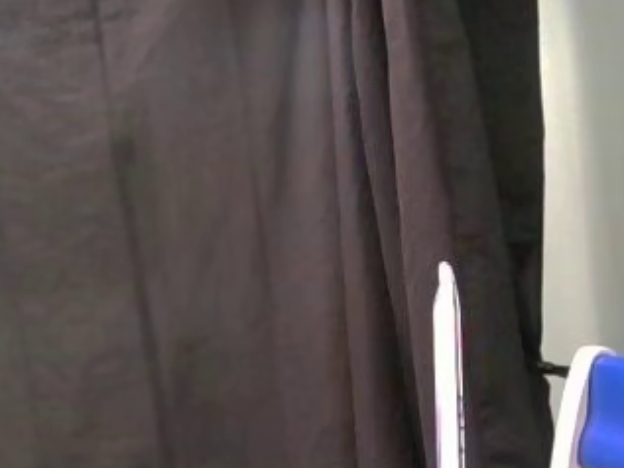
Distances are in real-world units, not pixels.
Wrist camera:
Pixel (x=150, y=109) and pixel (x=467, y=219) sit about 542 millimeters from each other.
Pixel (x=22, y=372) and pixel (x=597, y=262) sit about 882 millimeters from each other.
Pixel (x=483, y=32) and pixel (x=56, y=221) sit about 692 millimeters from each other.
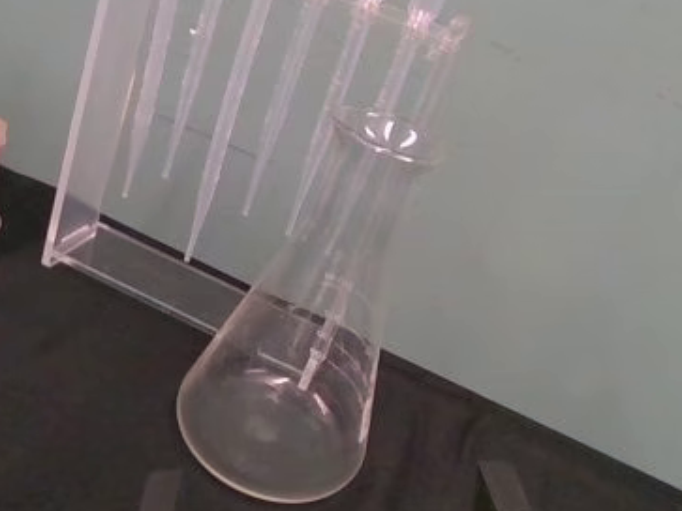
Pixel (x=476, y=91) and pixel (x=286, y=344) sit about 382 millimeters from each other.
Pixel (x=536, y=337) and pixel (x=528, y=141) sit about 174 millimeters from each other.
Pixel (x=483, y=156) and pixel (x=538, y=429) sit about 274 millimeters from each other.
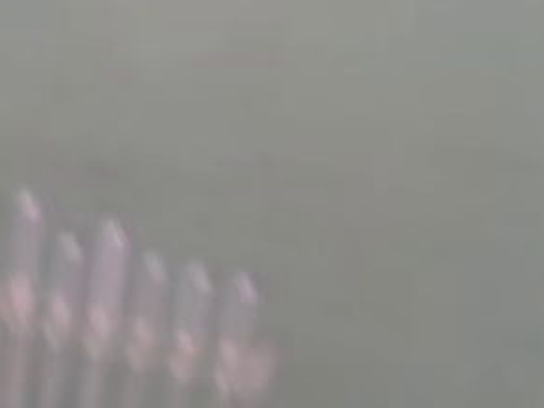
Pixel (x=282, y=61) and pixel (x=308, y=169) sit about 96 millimeters from each other.
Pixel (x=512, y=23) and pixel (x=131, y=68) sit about 323 millimeters from each other.
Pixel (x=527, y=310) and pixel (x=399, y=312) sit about 100 millimeters from each other.
